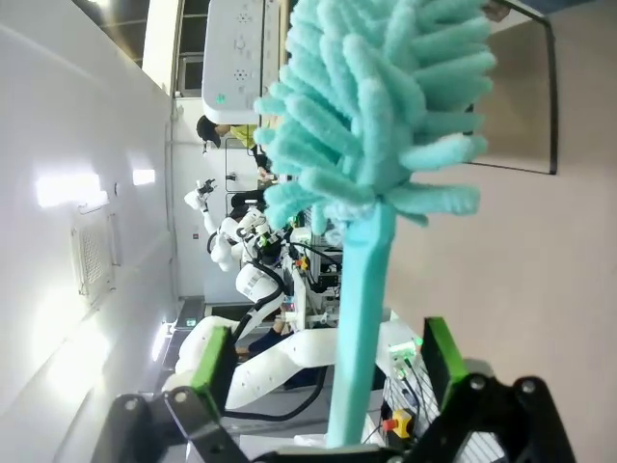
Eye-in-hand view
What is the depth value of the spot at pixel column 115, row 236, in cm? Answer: 318
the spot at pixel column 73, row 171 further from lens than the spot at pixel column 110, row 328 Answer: no
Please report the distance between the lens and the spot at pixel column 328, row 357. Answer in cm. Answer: 91
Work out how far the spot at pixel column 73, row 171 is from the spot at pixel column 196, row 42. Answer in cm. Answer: 382
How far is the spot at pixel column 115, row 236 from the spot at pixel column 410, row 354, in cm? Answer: 321
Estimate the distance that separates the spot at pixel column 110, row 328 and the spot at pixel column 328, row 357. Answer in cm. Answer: 282
